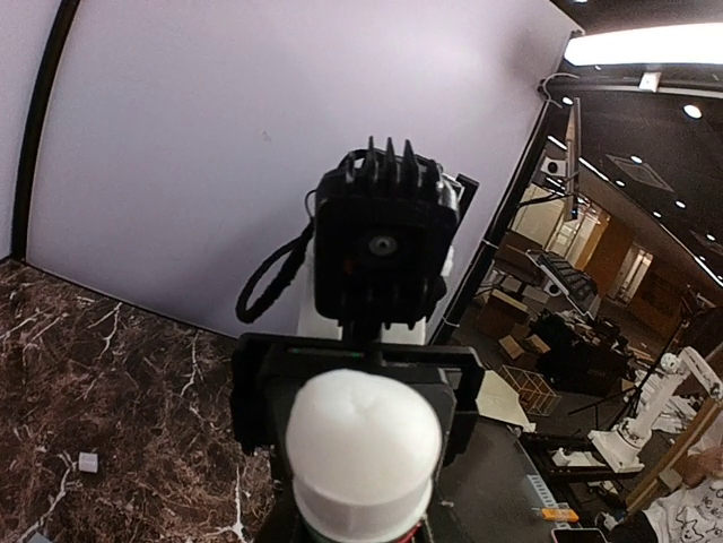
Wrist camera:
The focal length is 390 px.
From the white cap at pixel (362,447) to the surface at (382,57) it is 0.739 m.
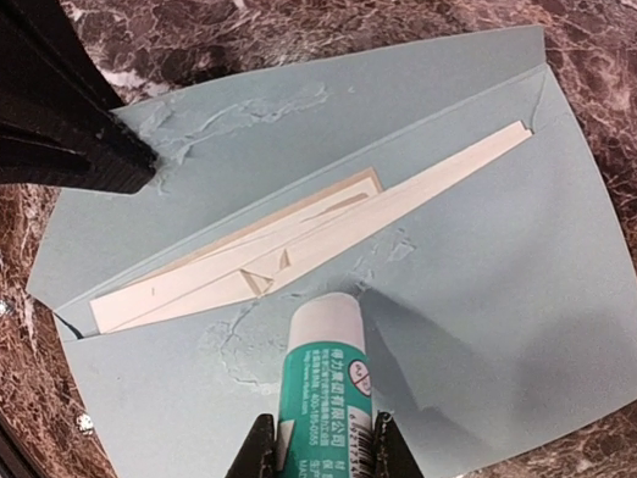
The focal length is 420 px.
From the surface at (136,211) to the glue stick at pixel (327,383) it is 0.081 m.
